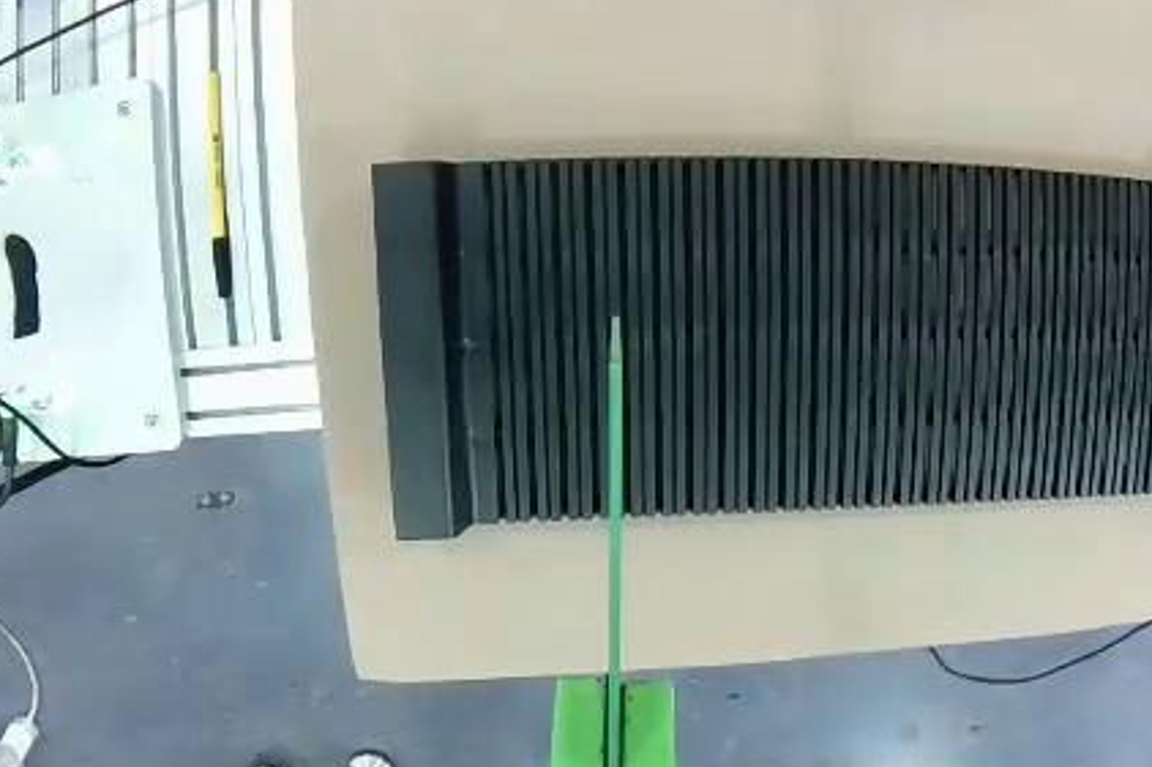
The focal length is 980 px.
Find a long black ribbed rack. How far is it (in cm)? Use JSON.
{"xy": [858, 331], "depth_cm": 47.4}
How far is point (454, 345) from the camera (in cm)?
45.4
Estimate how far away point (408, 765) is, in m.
1.538
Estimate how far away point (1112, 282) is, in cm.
47.6
